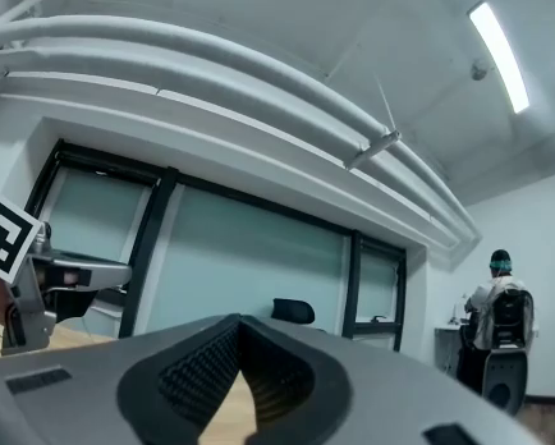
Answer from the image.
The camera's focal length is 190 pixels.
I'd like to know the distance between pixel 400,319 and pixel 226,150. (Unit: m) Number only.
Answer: 2.26
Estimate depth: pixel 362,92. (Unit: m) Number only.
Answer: 1.75
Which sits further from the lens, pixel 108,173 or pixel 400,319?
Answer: pixel 400,319
